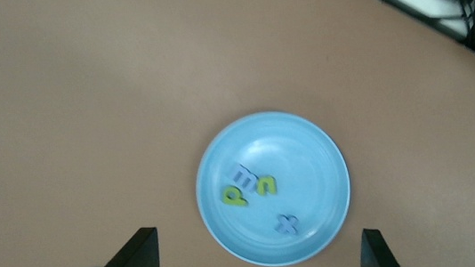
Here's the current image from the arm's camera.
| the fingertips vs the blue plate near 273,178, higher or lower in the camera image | lower |
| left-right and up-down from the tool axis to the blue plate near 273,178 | 1 millimeter to the left / 46 millimeters down |
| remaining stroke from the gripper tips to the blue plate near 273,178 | 299 millimeters |
